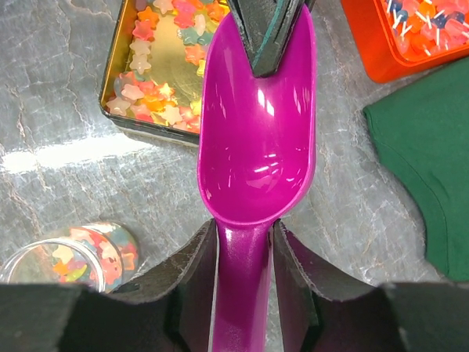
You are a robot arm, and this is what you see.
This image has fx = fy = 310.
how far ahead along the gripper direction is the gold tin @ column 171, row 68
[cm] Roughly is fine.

24 cm

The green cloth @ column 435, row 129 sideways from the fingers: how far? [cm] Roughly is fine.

Right by 23 cm

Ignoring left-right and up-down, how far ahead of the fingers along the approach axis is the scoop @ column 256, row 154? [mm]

38 mm

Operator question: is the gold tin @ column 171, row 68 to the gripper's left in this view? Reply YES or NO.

YES

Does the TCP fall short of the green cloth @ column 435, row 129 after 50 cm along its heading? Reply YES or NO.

NO

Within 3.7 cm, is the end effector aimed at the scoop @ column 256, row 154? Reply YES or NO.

YES

